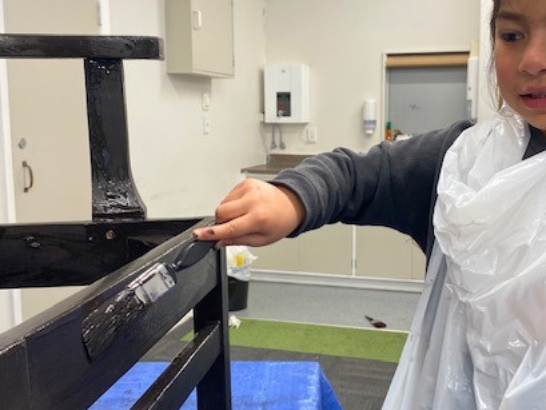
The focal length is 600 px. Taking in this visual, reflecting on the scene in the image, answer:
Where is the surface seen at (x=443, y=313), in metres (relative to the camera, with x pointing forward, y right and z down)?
(0.75, 0.22, 0.14)

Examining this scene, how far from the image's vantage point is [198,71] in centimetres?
347

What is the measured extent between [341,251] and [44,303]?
2170 millimetres

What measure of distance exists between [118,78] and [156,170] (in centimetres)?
262

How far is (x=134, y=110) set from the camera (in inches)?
124

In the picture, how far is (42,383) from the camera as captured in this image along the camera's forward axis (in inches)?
13.4

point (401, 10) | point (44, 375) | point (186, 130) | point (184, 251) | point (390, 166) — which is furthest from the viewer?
point (401, 10)

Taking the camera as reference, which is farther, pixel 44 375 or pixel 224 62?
pixel 224 62

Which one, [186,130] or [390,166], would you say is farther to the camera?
[186,130]

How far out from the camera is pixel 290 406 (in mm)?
1208

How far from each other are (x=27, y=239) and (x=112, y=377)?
42cm

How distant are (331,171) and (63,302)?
20.7 inches

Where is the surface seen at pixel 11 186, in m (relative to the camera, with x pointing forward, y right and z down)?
(2.35, -0.98, -0.07)

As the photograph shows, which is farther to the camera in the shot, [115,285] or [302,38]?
[302,38]

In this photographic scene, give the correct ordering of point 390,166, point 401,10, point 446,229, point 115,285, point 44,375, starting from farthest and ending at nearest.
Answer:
1. point 401,10
2. point 390,166
3. point 446,229
4. point 115,285
5. point 44,375

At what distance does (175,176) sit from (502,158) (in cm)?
293

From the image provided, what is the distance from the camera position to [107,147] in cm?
81

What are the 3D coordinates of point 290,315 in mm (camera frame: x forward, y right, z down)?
(3759, 112, 695)

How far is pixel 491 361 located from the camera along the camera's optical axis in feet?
2.15

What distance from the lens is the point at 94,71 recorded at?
78cm

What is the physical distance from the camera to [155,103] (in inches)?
131

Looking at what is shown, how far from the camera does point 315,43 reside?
4.64 meters

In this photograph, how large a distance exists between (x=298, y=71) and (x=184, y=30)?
1.35 meters
